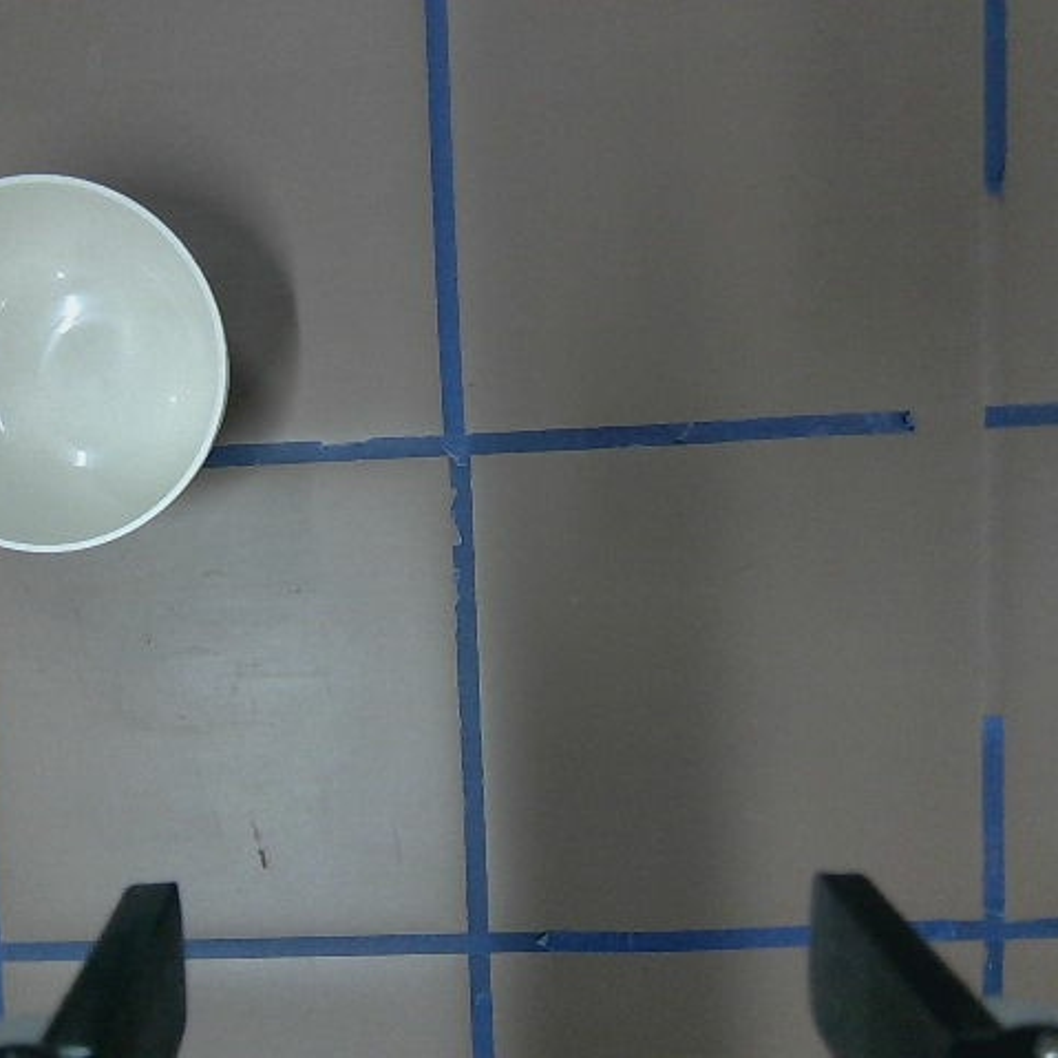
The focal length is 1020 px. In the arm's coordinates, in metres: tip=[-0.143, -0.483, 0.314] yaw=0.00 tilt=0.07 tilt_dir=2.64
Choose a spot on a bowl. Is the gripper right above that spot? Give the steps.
Bowl: pixel (43, 350)
Where the gripper would land: (476, 603)
Offset right in the picture ≈ -0.199 m
Offset up in the picture ≈ 0.120 m
Picture right, in the arm's axes = (cos(yaw), sin(yaw)) = (cos(0.00), sin(0.00)) = (1.000, 0.000)
Picture up, in the arm's axes = (-sin(yaw), cos(yaw)) = (0.000, 1.000)
Move = offset right × picture right + offset up × picture up = -0.199 × (1.000, 0.000) + 0.120 × (0.000, 1.000) = (-0.199, 0.120) m
Goal = tip + move = (-0.143, -0.483) + (-0.199, 0.120) = (-0.342, -0.363) m
Distance to move = √((-0.199)² + 0.120²) = 0.232 m
Lined up (within 0.02 m)? 0.232 ≥ 0.02, so no
